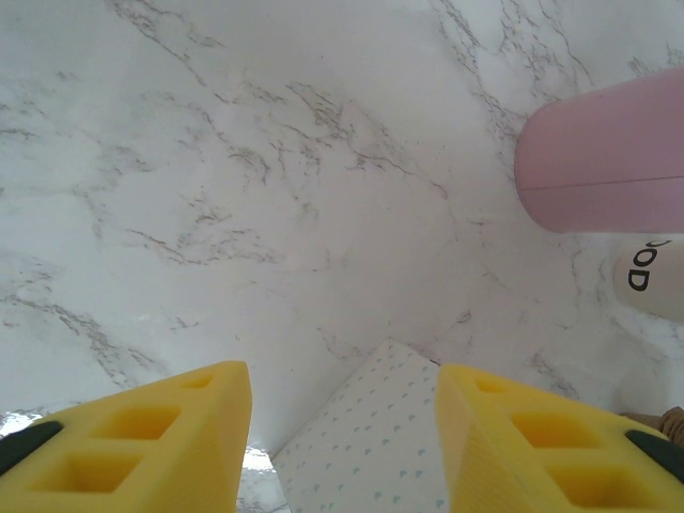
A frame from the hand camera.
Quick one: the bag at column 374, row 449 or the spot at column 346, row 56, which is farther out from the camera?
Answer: The spot at column 346, row 56.
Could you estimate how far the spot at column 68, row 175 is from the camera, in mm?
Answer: 211 millimetres.
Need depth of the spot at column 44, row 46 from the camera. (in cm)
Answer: 20.3 centimetres.
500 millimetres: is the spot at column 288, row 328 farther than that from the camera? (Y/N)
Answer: N.
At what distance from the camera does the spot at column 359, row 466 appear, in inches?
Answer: 7.7 inches.
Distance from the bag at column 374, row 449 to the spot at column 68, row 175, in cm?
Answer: 20.5 centimetres.
